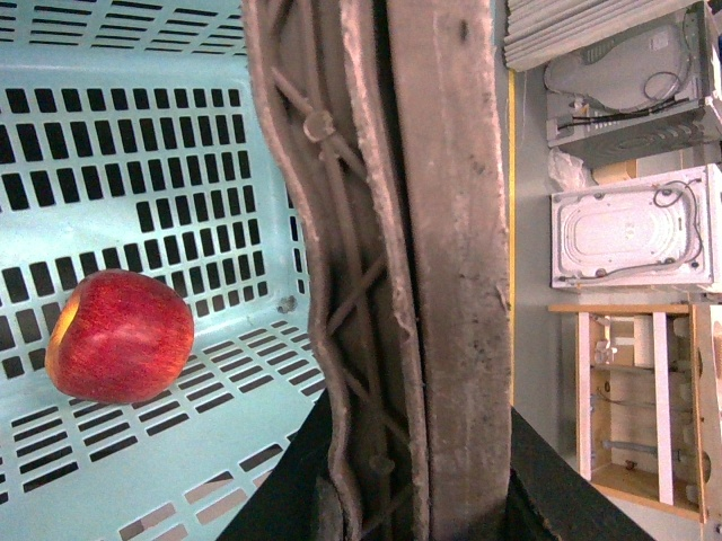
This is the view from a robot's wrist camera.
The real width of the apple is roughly 2.8 inches.
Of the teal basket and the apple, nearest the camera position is the apple.
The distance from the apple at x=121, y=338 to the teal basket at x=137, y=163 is 4.9 inches.
